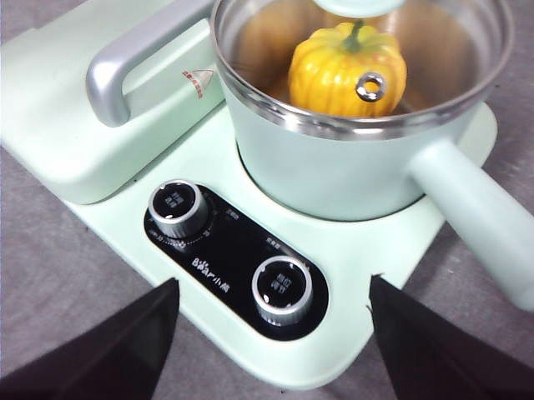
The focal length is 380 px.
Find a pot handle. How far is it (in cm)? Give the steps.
Pixel: (488, 218)
Endpoints: (464, 241), (515, 201)
Apparent size = sqrt((515 - 464)**2 + (241 - 201)**2) = 65 px
True size ~ 2.8 cm
Distance = focal length * true size / apparent size = 380 * 2.8 / 65 = 16.4 cm
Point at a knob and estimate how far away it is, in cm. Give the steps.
Pixel: (177, 206)
Endpoints: (165, 182), (191, 234)
Apparent size = sqrt((191 - 165)**2 + (234 - 182)**2) = 58 px
True size ~ 3.7 cm
Distance = focal length * true size / apparent size = 380 * 3.7 / 58 = 24.2 cm
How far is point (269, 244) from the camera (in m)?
0.235
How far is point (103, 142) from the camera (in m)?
0.244
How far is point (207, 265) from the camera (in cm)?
23.0
